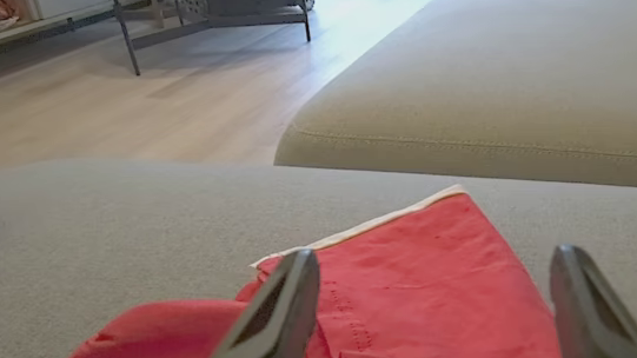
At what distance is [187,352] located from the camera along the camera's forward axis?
26.9cm

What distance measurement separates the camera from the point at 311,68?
2.25 metres

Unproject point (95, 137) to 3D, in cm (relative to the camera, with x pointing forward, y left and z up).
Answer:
(181.5, 62.6, 11.6)

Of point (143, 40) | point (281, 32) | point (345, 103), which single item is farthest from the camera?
point (281, 32)

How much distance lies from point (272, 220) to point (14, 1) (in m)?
2.59

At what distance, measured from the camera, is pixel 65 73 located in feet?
8.18

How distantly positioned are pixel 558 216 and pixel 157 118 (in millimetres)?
1663

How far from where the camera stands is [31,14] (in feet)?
8.65

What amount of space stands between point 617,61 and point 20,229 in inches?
30.02

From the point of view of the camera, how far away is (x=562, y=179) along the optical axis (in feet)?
2.01

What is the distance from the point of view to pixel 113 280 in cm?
40.6

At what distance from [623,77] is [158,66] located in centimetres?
203.3

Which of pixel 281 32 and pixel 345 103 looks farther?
pixel 281 32

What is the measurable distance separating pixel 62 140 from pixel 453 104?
1.43 metres

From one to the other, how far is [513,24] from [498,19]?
0.05 meters

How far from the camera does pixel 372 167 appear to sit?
0.70m

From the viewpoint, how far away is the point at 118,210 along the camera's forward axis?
1.668 feet

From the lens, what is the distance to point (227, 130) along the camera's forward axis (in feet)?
5.76

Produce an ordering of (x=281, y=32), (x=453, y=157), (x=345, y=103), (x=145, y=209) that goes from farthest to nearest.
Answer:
(x=281, y=32), (x=345, y=103), (x=453, y=157), (x=145, y=209)

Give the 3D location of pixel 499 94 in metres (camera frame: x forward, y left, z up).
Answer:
(0.707, -0.226, 0.106)

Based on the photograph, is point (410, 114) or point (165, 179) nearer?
point (165, 179)

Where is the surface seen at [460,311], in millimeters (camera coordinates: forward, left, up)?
(263, -67, -62)
